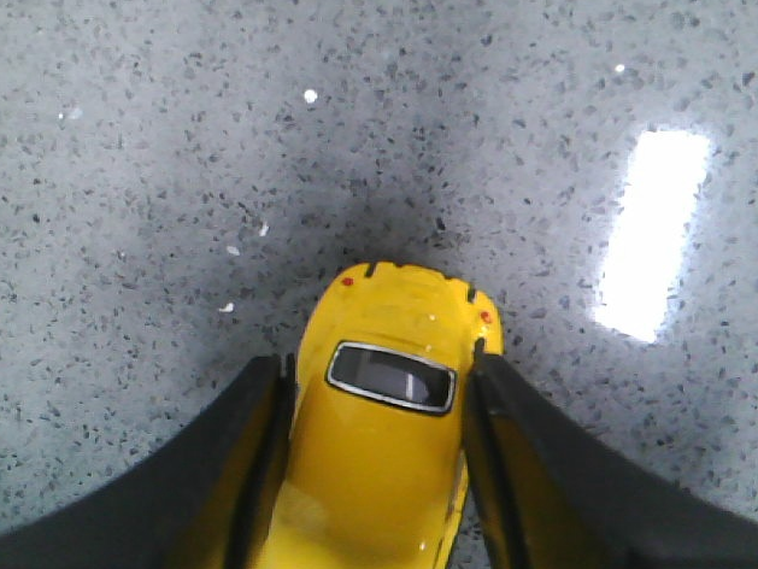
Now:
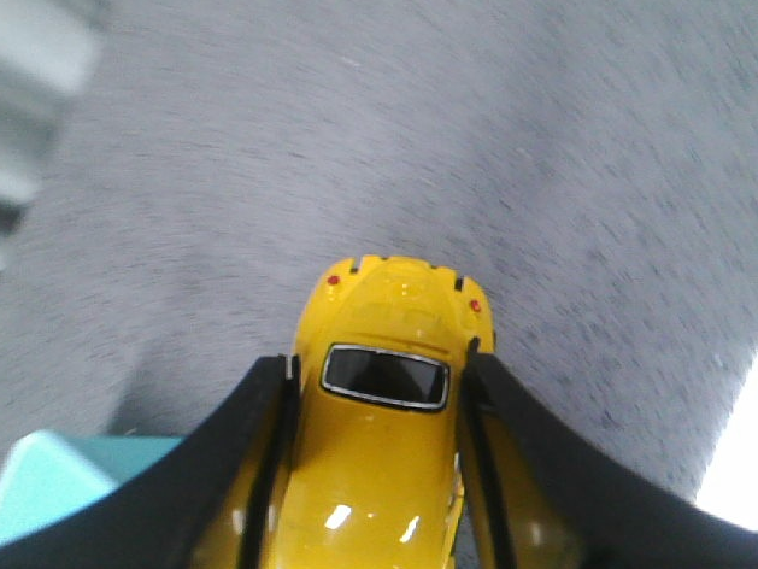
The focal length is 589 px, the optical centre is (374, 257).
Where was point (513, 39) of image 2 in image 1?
out of view
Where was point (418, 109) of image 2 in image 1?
out of view
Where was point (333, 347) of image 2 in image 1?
moved
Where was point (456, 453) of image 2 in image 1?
moved
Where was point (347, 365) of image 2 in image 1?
moved
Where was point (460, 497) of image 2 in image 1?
moved
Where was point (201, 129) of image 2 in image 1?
out of view
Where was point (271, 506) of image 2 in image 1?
on the gripper
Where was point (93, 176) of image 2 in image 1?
out of view
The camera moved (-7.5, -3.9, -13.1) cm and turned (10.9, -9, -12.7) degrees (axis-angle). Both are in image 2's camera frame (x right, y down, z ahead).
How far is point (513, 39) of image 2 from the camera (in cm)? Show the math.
Match in image 1: out of view, so can't triangulate
Depth ≈ 32.0 cm
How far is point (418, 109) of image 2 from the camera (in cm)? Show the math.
Match in image 1: out of view, so can't triangulate
Depth ≈ 33.3 cm
